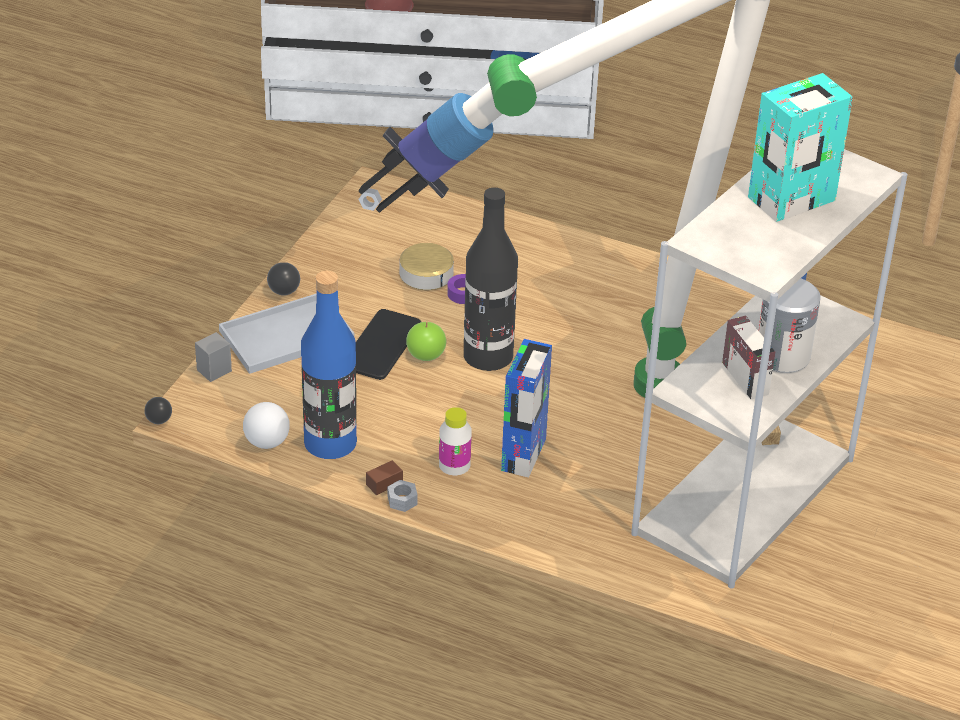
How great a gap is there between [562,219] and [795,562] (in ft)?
5.98

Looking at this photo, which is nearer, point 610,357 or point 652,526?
point 652,526

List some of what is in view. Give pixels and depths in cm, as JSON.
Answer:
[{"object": "can", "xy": [793, 326], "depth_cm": 283.3}, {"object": "box", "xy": [746, 355], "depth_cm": 282.5}]

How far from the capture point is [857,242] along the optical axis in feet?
15.30

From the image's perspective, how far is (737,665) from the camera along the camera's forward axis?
3740 mm

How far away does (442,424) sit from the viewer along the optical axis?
307.0cm

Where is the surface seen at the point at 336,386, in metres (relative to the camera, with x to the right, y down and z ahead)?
(-0.199, 0.037, 3.030)

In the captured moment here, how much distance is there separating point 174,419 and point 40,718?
726 millimetres

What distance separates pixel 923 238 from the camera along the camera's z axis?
15.288 feet

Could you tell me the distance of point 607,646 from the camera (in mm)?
3765

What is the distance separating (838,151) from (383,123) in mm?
2325

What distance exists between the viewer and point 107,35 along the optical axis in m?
5.20

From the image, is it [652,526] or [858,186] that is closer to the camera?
[858,186]

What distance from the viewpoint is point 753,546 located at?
9.799 feet

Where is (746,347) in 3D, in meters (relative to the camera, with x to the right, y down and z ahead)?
(0.345, -0.016, 2.820)

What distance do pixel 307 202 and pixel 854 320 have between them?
1974 millimetres

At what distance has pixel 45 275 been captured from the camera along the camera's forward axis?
14.764 ft

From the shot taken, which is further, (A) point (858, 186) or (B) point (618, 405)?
(B) point (618, 405)
